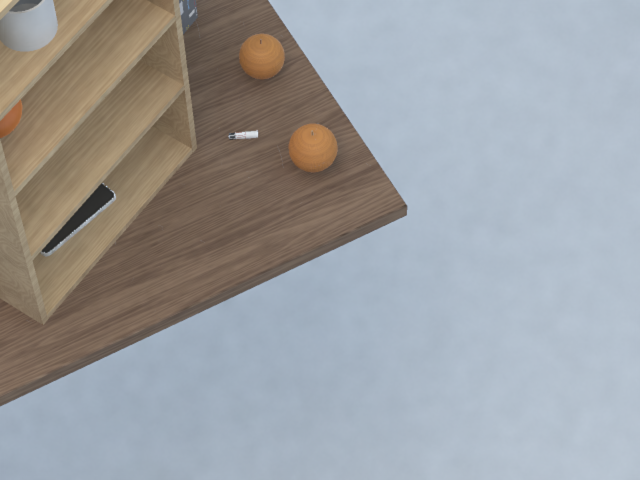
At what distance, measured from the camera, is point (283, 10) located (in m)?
4.422

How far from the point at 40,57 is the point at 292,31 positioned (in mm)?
1843

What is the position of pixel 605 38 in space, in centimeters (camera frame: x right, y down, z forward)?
(60.7, -42.8, 436.4)

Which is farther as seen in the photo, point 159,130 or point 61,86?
point 159,130

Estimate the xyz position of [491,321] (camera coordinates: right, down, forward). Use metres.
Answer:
(0.334, 0.159, 4.001)

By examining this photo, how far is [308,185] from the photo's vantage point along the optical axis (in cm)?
306.6

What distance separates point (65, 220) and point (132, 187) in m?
0.232

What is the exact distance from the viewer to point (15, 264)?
2.832m

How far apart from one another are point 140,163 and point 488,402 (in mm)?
1102

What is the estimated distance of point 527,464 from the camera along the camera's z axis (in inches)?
151.03

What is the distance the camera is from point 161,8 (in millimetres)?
2827

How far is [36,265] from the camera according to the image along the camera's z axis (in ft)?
9.801

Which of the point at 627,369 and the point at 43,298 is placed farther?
the point at 627,369

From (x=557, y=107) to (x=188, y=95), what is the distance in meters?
1.458

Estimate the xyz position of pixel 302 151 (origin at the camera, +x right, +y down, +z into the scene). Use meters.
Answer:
(-0.026, -0.131, 3.029)

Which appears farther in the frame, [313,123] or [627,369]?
[627,369]

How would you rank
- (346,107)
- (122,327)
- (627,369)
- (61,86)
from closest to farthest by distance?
(61,86), (122,327), (627,369), (346,107)

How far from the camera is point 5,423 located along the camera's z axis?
390.4 cm

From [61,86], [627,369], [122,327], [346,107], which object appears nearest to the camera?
[61,86]

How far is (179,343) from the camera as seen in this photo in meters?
3.989

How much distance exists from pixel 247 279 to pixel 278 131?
0.869 ft

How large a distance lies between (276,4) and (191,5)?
1247 millimetres

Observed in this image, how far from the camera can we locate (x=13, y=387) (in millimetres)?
2894
